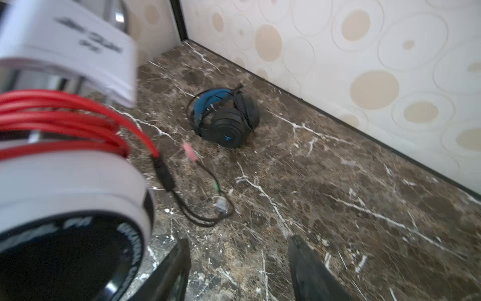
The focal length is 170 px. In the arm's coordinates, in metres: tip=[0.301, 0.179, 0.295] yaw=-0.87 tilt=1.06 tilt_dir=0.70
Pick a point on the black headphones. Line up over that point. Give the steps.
Black headphones: pixel (223, 117)
Spot straight below the gripper: (237, 263)
Offset right in the picture ≈ -0.034 m
Offset up in the picture ≈ 0.262 m
Picture right, in the arm's axes = (cos(yaw), sin(yaw)) = (cos(-0.87), sin(-0.87)) = (0.645, -0.764)
Picture up, in the arm's axes = (-sin(yaw), cos(yaw)) = (0.764, 0.645)
Move = offset right × picture right + offset up × picture up = -0.034 × (0.645, -0.764) + 0.262 × (0.764, 0.645) = (0.178, 0.195) m
Target = tip + move = (0.301, 0.179) + (0.178, 0.195) = (0.479, 0.374) m
Distance to move = √(0.178² + 0.195²) = 0.264 m
Lined up before moving (within 0.02 m)? 0.264 ≥ 0.02, so no
